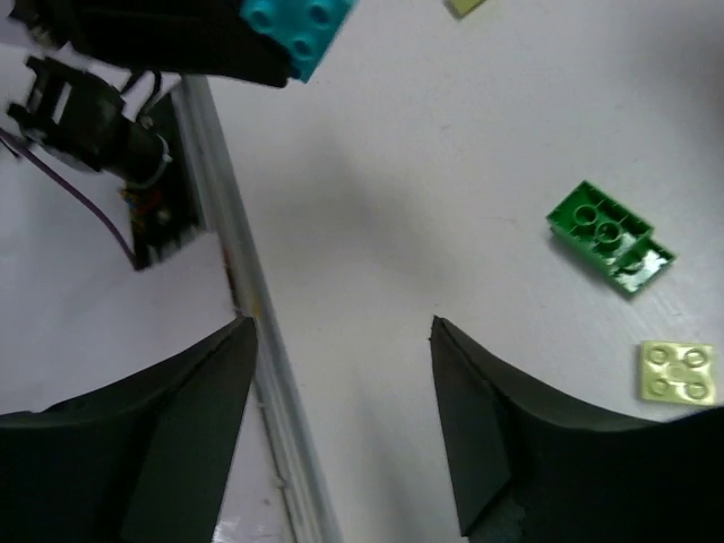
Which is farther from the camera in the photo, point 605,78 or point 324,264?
point 324,264

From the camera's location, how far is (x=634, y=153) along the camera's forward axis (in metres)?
0.281

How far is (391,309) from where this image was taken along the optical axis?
33.7 cm

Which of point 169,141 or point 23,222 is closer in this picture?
point 169,141

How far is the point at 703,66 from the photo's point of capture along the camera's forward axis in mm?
274

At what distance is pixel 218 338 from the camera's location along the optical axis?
0.120 meters

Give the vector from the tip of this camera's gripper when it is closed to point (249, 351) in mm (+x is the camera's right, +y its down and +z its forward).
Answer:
(-30, 7, -7)

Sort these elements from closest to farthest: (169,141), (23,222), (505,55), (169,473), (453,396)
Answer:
(169,473) → (453,396) → (505,55) → (169,141) → (23,222)

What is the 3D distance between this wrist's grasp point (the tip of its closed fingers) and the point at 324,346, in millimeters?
213

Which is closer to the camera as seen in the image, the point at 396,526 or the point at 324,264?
the point at 396,526

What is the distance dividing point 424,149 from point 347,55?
5.77 inches

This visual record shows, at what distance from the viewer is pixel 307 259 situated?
0.389 metres

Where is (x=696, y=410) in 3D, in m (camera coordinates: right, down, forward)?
(0.180, 0.071, 0.236)

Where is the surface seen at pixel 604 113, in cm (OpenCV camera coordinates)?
(16.4, -11.1, 29.6)

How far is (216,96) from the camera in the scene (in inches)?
20.32

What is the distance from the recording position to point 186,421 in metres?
0.091

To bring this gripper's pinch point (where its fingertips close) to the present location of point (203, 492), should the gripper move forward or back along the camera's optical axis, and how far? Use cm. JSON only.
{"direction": "back", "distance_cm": 4.8}

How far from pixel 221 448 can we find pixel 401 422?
0.703 ft

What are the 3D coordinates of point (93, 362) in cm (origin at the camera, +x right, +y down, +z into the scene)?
(-30.3, 9.5, 49.4)

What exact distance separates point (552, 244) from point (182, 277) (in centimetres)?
35.4

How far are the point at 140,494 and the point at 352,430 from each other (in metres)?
0.267

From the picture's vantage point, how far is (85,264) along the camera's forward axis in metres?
0.555

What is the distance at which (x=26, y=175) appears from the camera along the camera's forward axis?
709 mm

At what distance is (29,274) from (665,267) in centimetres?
74.3

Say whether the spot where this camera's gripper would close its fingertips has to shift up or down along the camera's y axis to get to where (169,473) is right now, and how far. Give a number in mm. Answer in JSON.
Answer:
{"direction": "down", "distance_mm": 21}

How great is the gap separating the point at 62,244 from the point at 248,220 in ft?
1.099

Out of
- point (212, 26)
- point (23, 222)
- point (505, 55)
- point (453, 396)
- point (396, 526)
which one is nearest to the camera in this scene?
point (453, 396)
